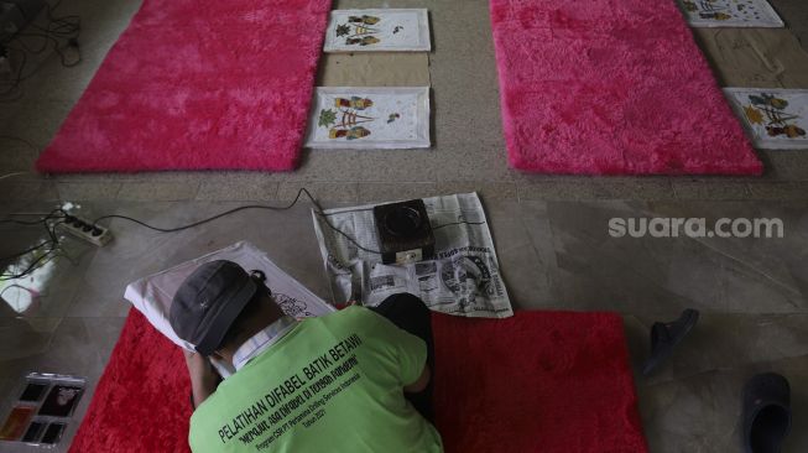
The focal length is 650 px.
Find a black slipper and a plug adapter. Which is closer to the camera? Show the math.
Black slipper: at (668, 338), depth ≈ 191.1 cm
Plug adapter: at (85, 230), depth ≈ 227.7 cm
Depths: 191.1 < 227.7
Closer: black slipper
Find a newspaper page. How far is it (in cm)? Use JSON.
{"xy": [423, 280], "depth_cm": 215.6}
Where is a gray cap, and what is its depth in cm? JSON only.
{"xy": [210, 303], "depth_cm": 143.6}
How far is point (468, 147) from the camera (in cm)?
256.9
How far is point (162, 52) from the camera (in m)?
2.914
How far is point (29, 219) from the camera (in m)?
2.350
